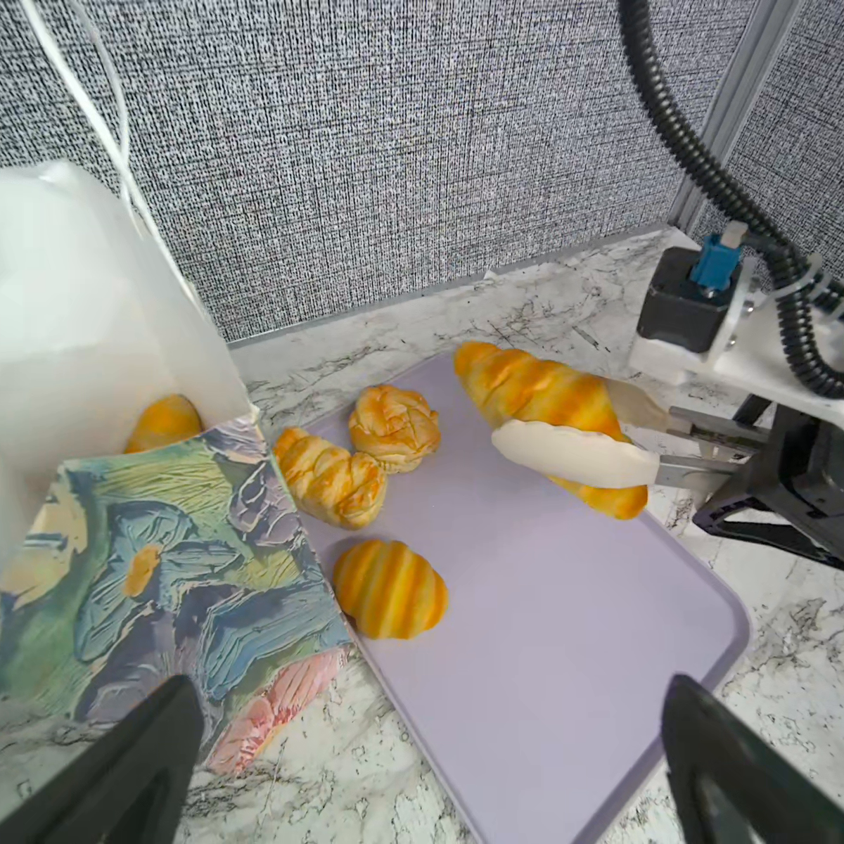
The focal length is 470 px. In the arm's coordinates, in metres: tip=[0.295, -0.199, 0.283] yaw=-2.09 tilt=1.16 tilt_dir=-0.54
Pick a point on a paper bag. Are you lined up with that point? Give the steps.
Paper bag: at (139, 556)
Spot straight below the gripper: (401, 807)
Error right in the picture ≈ -0.098 m
Error up in the picture ≈ 0.055 m
Picture right, in the arm's axes = (cos(yaw), sin(yaw)) = (cos(-2.09), sin(-2.09)) = (-0.496, -0.868)
Picture up, in the arm's axes = (-sin(yaw), cos(yaw)) = (0.868, -0.496)
Move = error right * picture right + error up * picture up = -0.098 * (-0.496, -0.868) + 0.055 * (0.868, -0.496) = (0.096, 0.058) m
Goal = tip + move = (0.295, -0.199) + (0.096, 0.058) = (0.391, -0.141) m
Length of the move = sqrt(0.096^2 + 0.058^2) = 0.112 m
Lined up (within 0.02 m)? 0.112 >= 0.02, so no
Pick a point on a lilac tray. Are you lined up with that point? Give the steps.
Lilac tray: at (534, 658)
Spot straight below the gripper: (401, 807)
Error right in the picture ≈ 0.100 m
Error up in the picture ≈ 0.085 m
Picture right, in the arm's axes = (cos(yaw), sin(yaw)) = (cos(-2.09), sin(-2.09)) = (-0.496, -0.868)
Picture up, in the arm's axes = (-sin(yaw), cos(yaw)) = (0.868, -0.496)
Move = error right * picture right + error up * picture up = 0.100 * (-0.496, -0.868) + 0.085 * (0.868, -0.496) = (0.024, -0.129) m
Goal = tip + move = (0.295, -0.199) + (0.024, -0.129) = (0.319, -0.328) m
Length of the move = sqrt(0.024^2 + (-0.129)^2) = 0.131 m
Lined up (within 0.02 m)? 0.131 >= 0.02, so no
